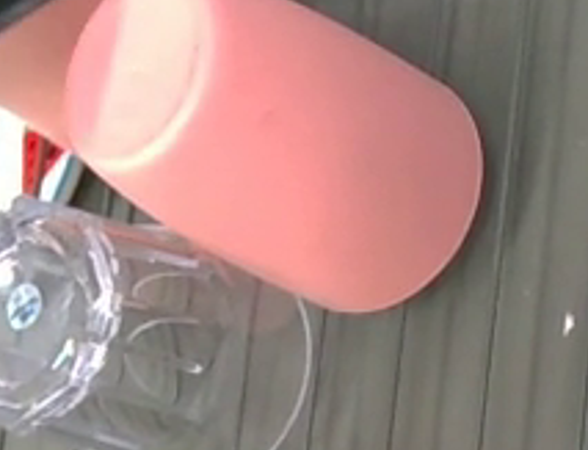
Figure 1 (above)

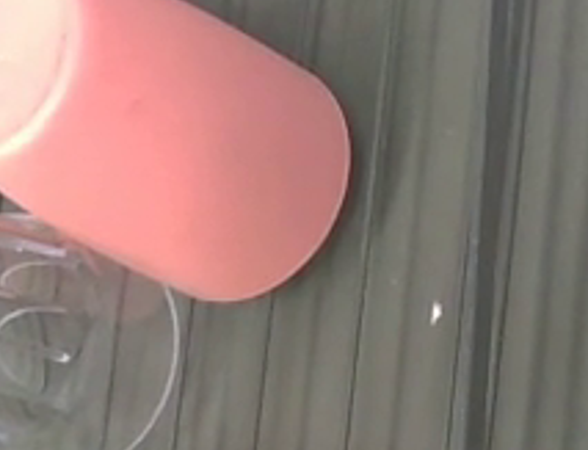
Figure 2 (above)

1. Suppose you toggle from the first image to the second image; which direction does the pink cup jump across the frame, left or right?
Left.
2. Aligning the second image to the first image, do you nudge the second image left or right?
Right.
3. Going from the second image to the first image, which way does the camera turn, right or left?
Left.
